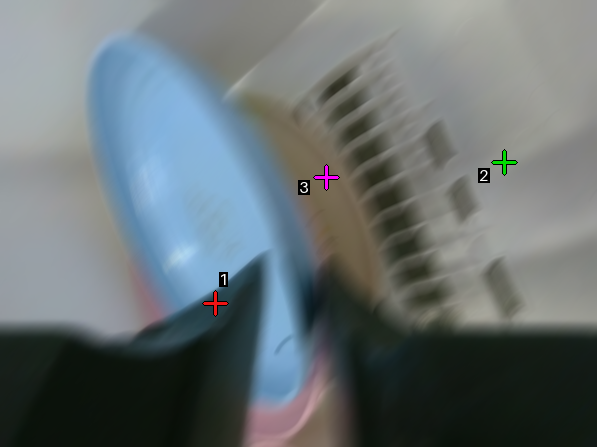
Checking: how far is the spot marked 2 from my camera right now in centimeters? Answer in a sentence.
The spot marked 2 lies at roughly 17.7 centimetres from the camera.
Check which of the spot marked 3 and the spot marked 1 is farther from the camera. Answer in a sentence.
Out of the spot marked 3 and the spot marked 1, the one further from the camera is the spot marked 3.
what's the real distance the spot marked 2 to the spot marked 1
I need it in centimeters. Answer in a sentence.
The spot marked 2 and the spot marked 1 sit about 15.4 centimetres from each other.
